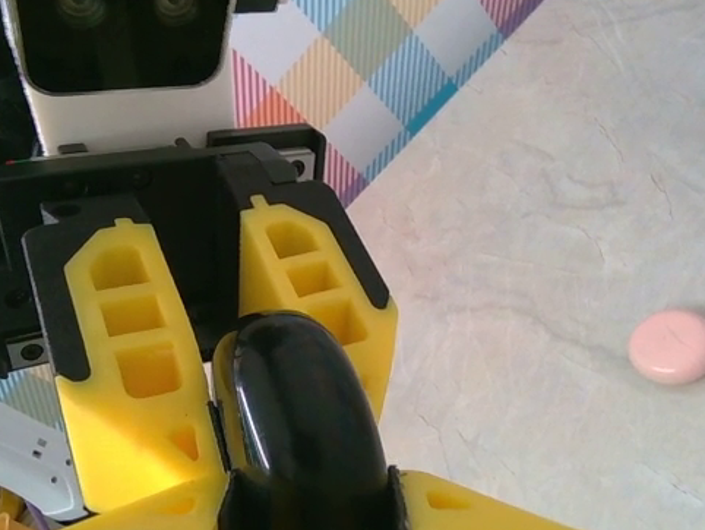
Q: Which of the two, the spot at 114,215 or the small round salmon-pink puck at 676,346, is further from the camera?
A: The small round salmon-pink puck at 676,346
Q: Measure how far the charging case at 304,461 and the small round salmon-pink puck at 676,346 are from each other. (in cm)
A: Roughly 35.5 cm
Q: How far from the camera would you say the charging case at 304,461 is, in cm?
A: Roughly 7.8 cm
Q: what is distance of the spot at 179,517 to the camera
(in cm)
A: Roughly 7.1 cm
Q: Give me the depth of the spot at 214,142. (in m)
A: Roughly 0.154 m
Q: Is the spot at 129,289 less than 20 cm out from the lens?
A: Yes
